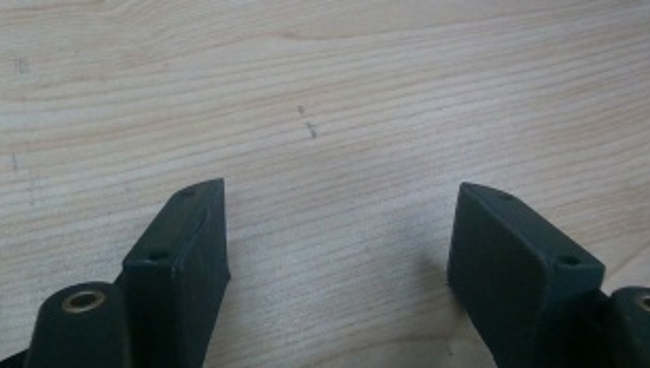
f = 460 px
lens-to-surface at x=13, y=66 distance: 13.5 centimeters
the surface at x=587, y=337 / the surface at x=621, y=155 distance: 8.5 centimeters
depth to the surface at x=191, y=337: 7.0 centimeters
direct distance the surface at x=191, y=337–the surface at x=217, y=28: 10.9 centimeters
